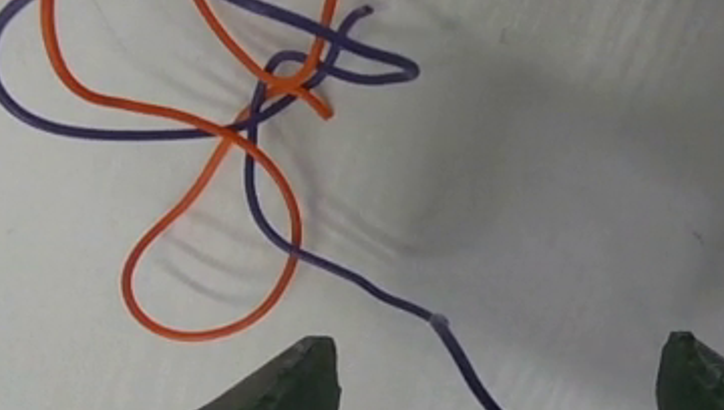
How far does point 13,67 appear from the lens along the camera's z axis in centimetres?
19.4

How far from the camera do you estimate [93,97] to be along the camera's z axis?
0.187m

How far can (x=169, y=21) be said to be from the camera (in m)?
0.177

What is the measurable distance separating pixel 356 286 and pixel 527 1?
6.6cm

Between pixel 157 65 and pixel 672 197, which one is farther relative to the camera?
pixel 157 65

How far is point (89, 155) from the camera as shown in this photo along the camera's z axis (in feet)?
0.631

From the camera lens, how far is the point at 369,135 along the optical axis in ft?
0.550

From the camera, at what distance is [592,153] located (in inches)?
5.99

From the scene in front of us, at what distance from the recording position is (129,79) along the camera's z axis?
7.24 inches

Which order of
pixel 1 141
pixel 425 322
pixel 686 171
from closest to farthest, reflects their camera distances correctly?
pixel 686 171 < pixel 425 322 < pixel 1 141

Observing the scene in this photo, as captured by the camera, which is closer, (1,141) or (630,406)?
(630,406)

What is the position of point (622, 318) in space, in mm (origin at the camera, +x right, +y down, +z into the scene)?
(49, 21, 157)

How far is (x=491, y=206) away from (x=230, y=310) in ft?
0.207

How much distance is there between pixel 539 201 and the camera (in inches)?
6.22

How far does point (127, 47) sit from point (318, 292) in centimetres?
6.2

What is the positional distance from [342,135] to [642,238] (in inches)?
2.37

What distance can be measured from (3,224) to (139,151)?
0.041 m

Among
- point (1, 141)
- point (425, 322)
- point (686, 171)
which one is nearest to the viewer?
point (686, 171)

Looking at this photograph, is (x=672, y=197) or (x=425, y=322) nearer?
(x=672, y=197)

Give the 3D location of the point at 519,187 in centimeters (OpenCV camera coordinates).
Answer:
(2.9, -0.3, 15.9)

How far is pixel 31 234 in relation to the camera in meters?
0.204

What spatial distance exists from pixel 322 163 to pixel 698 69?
7.3cm

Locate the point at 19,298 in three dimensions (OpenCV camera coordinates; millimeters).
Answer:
(-77, 21, 210)
